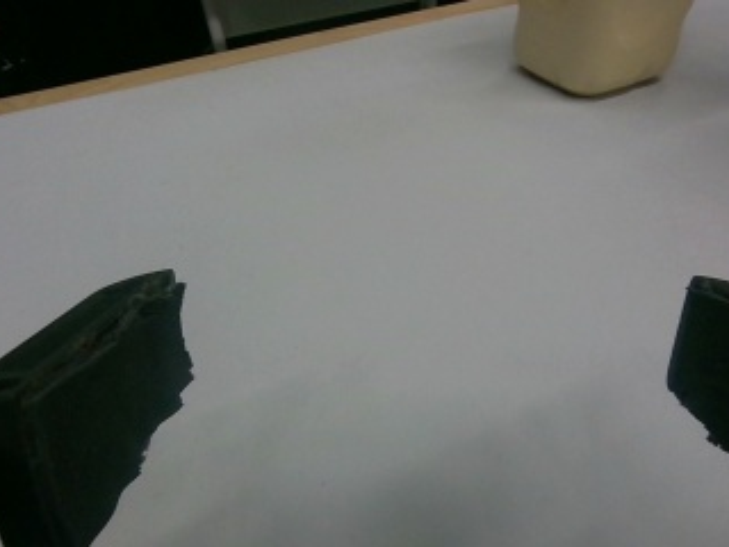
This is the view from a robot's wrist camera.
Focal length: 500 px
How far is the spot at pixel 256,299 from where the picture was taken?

Somewhere near 199 mm.

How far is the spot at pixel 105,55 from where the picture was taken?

Somewhere near 1527 mm.

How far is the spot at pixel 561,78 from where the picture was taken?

Somewhere near 303 mm.

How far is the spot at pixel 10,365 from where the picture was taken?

Somewhere near 62 mm.

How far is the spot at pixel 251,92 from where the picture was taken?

Somewhere near 348 mm.

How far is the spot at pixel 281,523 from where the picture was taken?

Somewhere near 136 mm.

